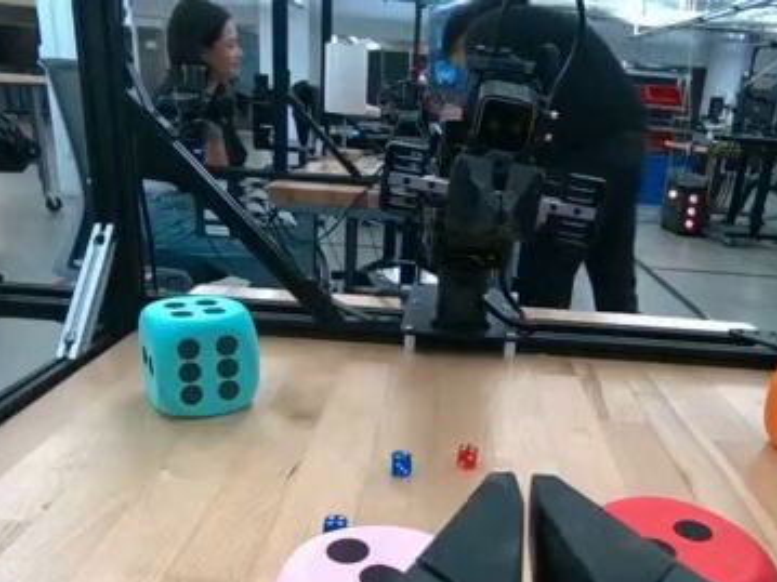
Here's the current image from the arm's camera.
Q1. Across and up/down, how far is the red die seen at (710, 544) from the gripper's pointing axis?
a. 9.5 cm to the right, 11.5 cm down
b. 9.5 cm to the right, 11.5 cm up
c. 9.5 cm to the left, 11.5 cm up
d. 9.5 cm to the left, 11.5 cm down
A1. a.

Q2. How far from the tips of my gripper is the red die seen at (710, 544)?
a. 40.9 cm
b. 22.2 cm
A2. b.

